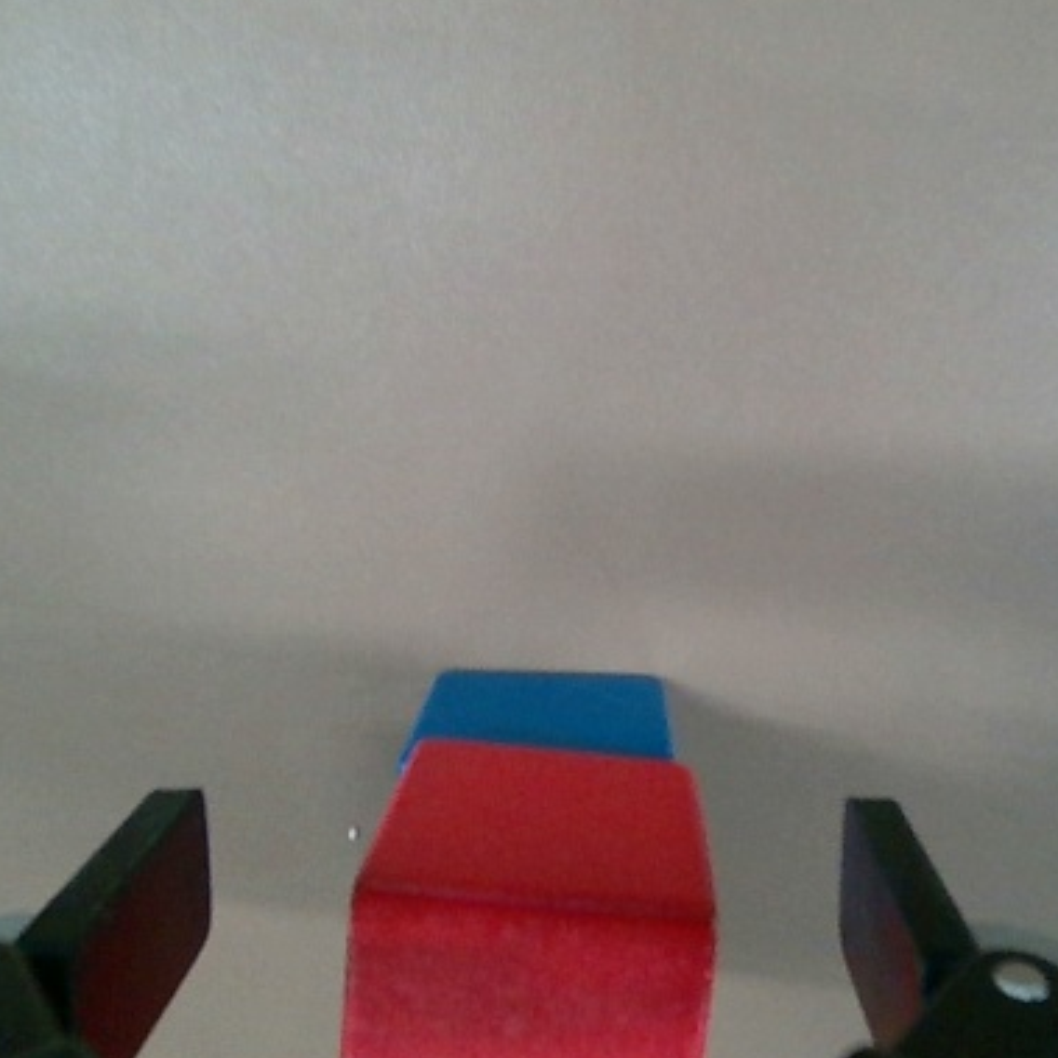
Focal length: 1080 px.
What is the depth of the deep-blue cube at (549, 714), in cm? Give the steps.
Physical size ≈ 5.1 cm
Endpoints: (414, 722), (665, 709)
Size in pixels = √((665 − 414)² + (722 − 709)²) = 251 px
Depth = focal length × physical size ÷ size in pixels = 1080 × 5.1 ÷ 251 = 21.9 cm
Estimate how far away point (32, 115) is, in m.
0.23
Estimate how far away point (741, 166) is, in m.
0.23
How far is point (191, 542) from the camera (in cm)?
23.6
